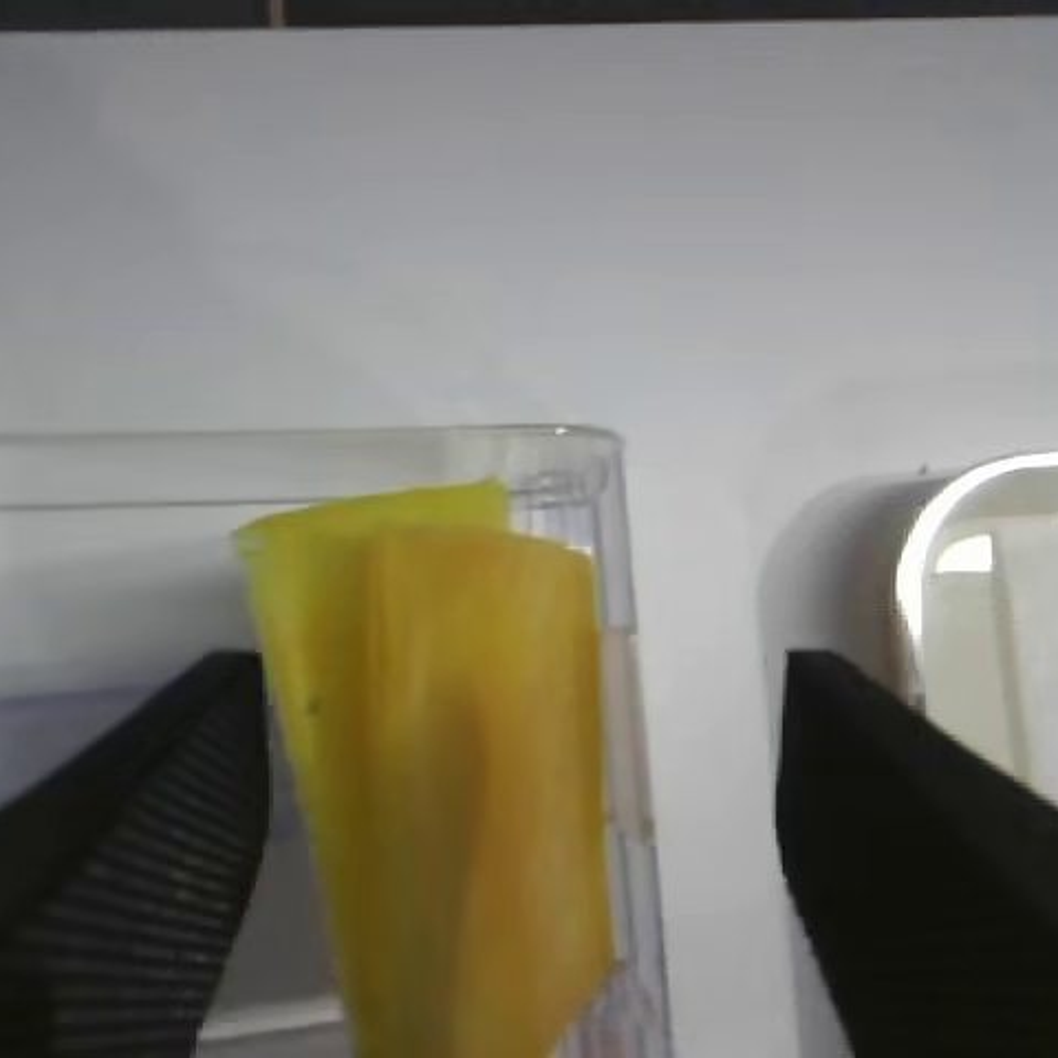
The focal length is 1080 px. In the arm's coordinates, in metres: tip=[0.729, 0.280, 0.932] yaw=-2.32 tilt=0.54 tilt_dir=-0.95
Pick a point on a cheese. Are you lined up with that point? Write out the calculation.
Cheese: pixel (446, 748)
Spot straight below the gripper: (494, 706)
Error right in the picture ≈ -0.007 m
Error up in the picture ≈ -0.005 m
Picture right, in the arm's axes = (cos(yaw), sin(yaw)) = (cos(-2.32), sin(-2.32)) = (-0.681, -0.732)
Picture up, in the arm's axes = (-sin(yaw), cos(yaw)) = (0.732, -0.681)
Move = error right × picture right + error up × picture up = -0.007 × (-0.681, -0.732) + (-0.005) × (0.732, -0.681) = (0.001, 0.009) m
New position = tip + move = (0.729, 0.280) + (0.001, 0.009) = (0.730, 0.289) m
Distance to move = √(0.001² + 0.009²) = 0.009 m
Lined up (within 0.02 m)? 0.009 < 0.02, so yes
